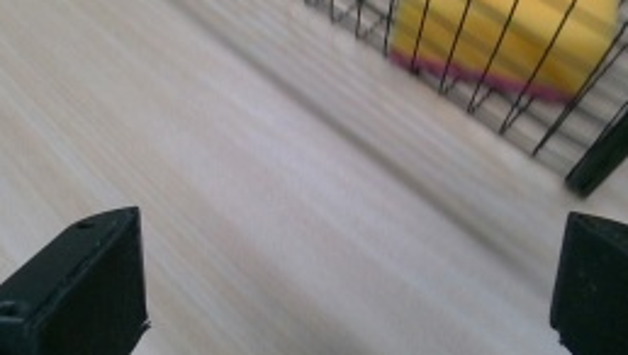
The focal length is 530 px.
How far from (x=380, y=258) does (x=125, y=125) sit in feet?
0.345

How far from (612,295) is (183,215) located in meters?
0.131

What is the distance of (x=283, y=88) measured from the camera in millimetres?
201

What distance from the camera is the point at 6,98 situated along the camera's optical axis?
201 mm

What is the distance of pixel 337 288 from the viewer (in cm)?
16.5

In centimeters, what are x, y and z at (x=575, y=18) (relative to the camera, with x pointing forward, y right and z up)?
(17.0, 8.2, 5.0)

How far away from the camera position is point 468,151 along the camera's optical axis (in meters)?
0.188

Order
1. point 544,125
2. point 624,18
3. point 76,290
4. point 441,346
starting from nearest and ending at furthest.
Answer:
point 76,290
point 441,346
point 544,125
point 624,18

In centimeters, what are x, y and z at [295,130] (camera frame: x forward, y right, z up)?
(19.2, -0.7, 1.7)

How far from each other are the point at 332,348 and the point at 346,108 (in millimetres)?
87

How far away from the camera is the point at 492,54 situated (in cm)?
18.0

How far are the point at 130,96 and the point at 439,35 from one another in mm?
116

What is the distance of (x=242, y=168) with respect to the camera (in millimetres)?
185

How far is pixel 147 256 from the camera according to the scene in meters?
0.170

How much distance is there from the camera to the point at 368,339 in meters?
0.158

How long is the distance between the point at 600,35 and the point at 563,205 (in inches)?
2.16

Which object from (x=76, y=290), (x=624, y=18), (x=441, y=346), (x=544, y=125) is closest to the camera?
(x=76, y=290)

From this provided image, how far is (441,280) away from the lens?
0.166 meters

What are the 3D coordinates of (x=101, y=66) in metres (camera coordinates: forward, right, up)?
(0.207, -0.084, 0.044)

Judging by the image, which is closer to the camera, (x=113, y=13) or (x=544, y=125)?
(x=544, y=125)

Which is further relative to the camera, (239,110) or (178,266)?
(239,110)

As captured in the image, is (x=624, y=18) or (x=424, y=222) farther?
(x=624, y=18)
